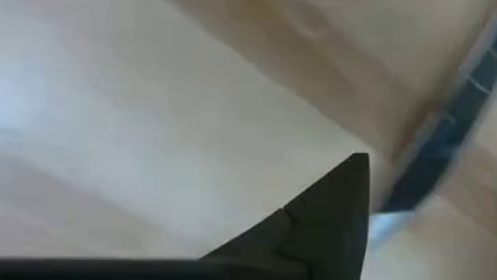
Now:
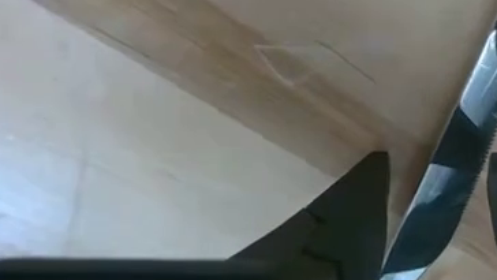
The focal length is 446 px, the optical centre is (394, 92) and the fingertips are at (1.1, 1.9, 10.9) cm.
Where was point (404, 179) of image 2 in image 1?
[402, 129]
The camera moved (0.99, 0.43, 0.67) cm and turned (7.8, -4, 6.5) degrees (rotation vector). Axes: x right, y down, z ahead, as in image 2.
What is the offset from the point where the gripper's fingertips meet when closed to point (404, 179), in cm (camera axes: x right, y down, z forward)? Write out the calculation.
Match in image 1: (402, 129)
Lens distortion: small
Without the rotation = (402, 129) rotated by (-7.8, 4, -6.5) degrees = (441, 188)
Shift in x = 441 - 404 = 37 px
Pixels from centre = 441 - 394 = 47 px
Depth = (focal length × move right - pixels from centre × move ahead) / shift = (446 × 0.99 - 47 × 0.67) / 37 = (441.54 - 31.49) / 37 = 410.05 / 37 = 11.1 cm
Right of the camera = (x - centre x) × depth / focal length = (404 - 394) × 11.1 / 446 = 0.2 cm
Down from the camera = (y - centre y) × depth / focal length = (179 - 92) × 11.1 / 446 = 2.2 cm
From the fingertips = (right, down, depth) - fingertips = (0.2, 2.2, 11.1) - (1.1, 1.9, 10.9) = (-0.9, 0.3, 0.2) cm
If I closed now, would that point be between the fingertips? yes
